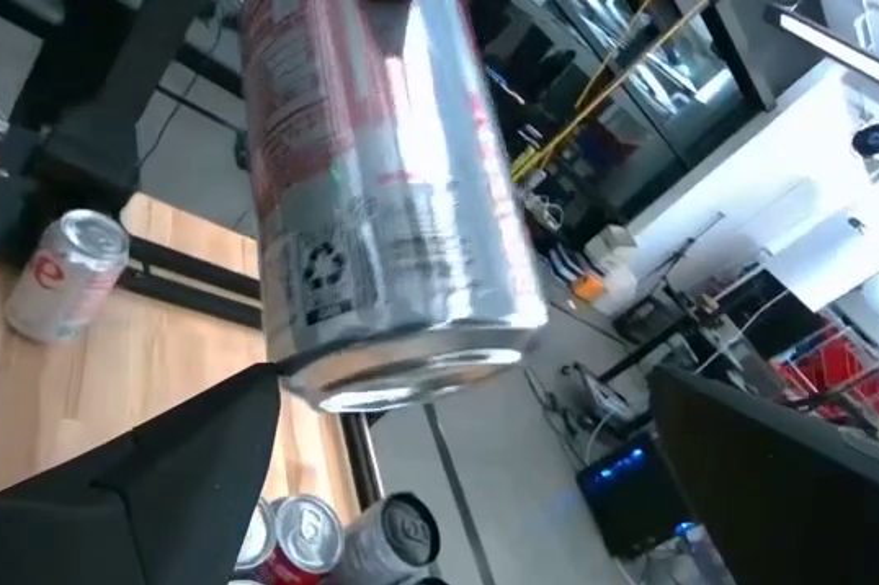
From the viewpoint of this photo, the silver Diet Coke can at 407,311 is 4.2 inches away.
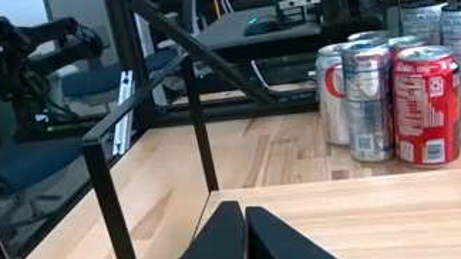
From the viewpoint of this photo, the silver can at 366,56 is 19.6 inches away.
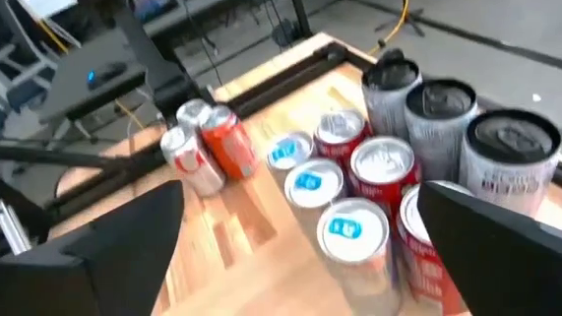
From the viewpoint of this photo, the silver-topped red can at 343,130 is 12.9 inches away.
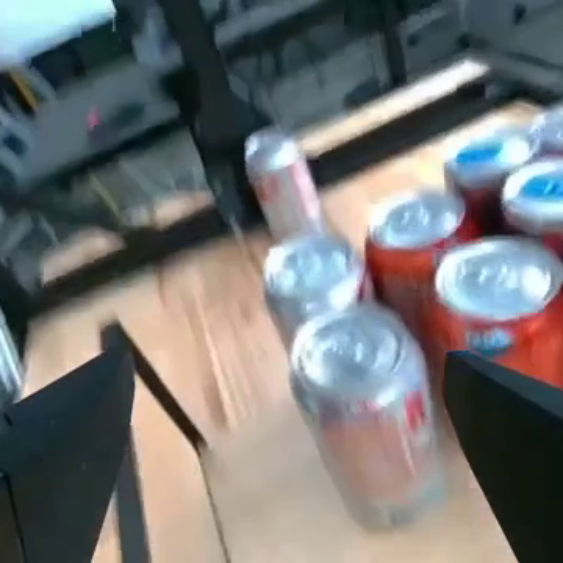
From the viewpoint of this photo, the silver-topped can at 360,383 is 8.7 inches away.
